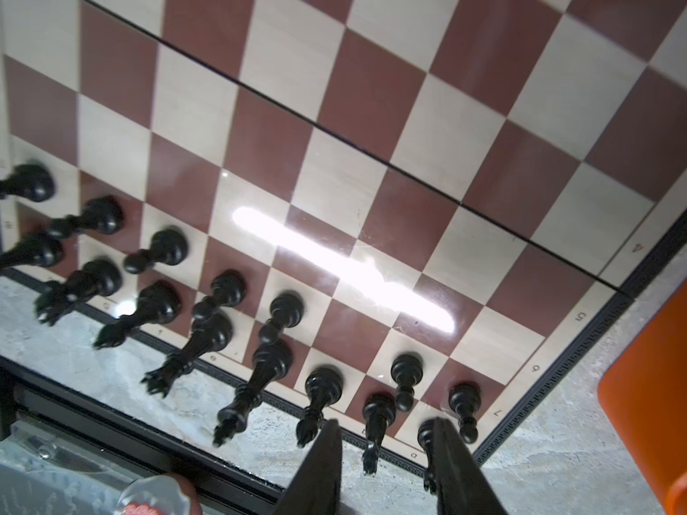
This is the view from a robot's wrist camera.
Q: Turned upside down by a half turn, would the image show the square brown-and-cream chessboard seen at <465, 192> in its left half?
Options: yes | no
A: yes
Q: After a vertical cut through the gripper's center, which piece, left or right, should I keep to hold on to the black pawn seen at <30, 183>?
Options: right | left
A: left
